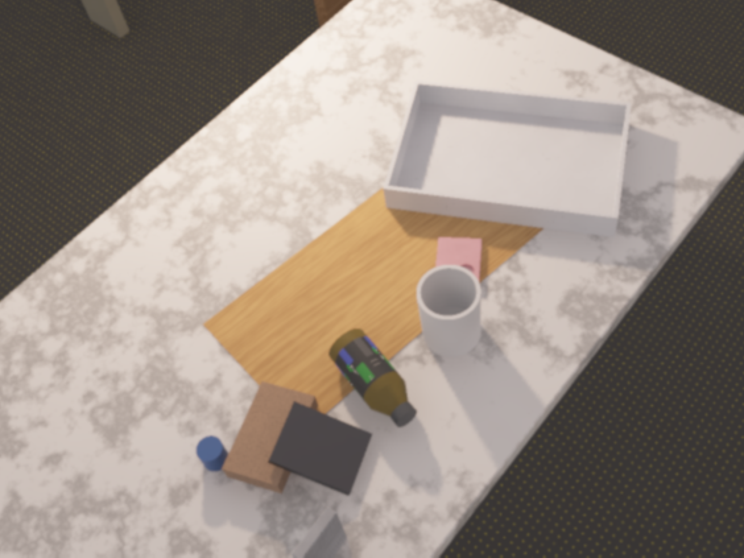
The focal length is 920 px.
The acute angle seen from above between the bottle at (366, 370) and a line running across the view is 55 degrees.
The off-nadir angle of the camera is 33 degrees.
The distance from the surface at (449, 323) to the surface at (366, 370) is 0.11 m.
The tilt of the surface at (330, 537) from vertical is 0 degrees.
